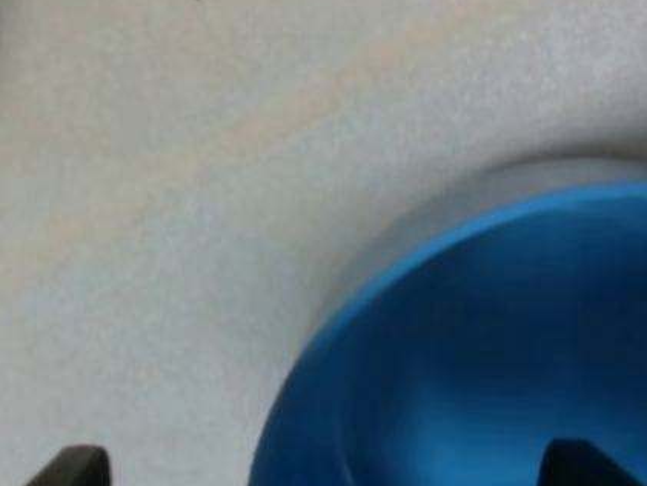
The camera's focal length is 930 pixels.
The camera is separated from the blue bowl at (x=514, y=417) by 19 cm.
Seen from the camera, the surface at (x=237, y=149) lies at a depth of 18 cm.
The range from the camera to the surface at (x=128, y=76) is 18 cm.
